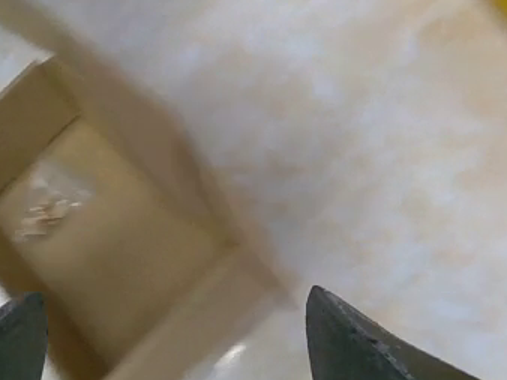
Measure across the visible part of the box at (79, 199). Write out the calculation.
Physical size ~ 18.6 cm
Edges: (1, 93), (199, 361)
Size in pixels = sqrt((199 - 1)**2 + (361 - 93)**2) = 333 px
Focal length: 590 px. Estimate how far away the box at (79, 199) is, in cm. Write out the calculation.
Distance from the camera = focal length * physical size / size in pixels = 590 * 18.6 / 333 = 33.0 cm
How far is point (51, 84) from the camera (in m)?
0.345
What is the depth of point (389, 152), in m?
0.348
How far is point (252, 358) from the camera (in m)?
0.330
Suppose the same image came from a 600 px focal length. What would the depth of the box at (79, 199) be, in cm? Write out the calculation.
Distance from the camera = focal length * physical size / size in pixels = 600 * 18.6 / 333 = 33.5 cm
